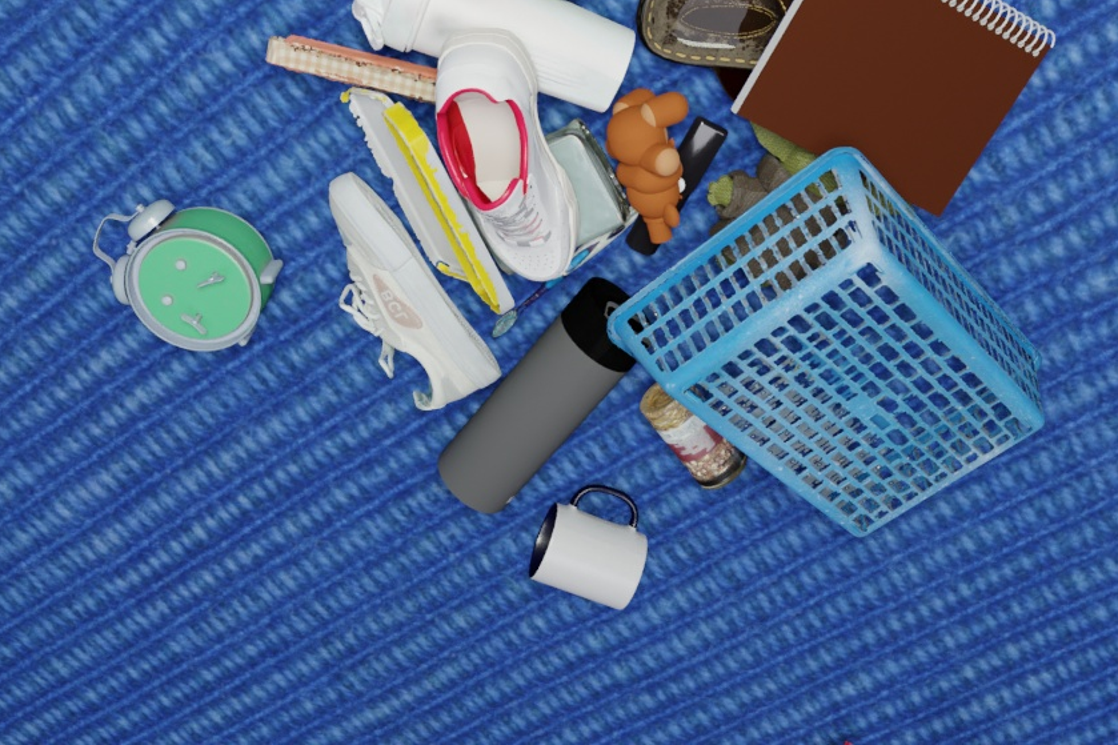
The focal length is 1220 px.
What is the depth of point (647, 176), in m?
1.006
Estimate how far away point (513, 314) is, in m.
1.112
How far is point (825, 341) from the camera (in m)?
1.004
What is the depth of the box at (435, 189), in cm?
102.8
